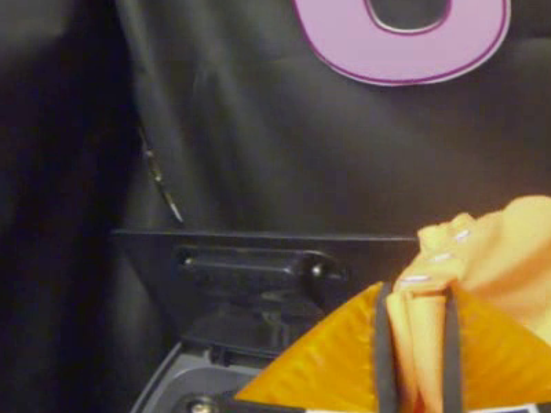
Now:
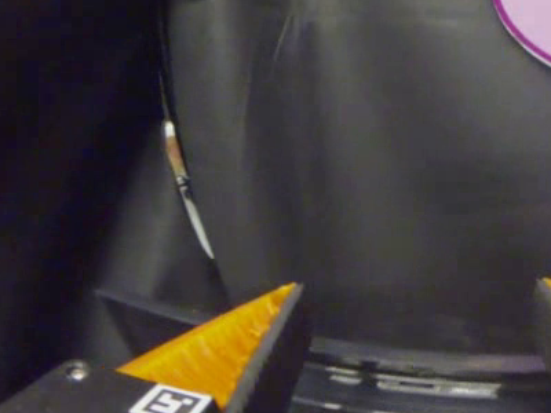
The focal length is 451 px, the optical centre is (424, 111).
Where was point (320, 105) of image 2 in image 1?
[229, 120]
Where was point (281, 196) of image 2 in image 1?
[216, 178]
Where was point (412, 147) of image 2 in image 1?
[286, 139]
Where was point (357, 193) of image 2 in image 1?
[262, 171]
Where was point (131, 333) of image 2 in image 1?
[132, 252]
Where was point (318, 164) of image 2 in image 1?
[236, 156]
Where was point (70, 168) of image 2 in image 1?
[93, 177]
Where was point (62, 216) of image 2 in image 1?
[92, 204]
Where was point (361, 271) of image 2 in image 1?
[277, 222]
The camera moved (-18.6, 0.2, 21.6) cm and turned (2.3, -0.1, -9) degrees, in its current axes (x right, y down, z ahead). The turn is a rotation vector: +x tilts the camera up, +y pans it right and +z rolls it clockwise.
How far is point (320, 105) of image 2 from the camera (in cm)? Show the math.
Match in image 1: (229, 120)
Lens distortion: too large to triangulate
Depth ≈ 38.3 cm
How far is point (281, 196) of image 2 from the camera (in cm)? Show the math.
Match in image 1: (216, 178)
Lens distortion: too large to triangulate
Depth ≈ 36.7 cm
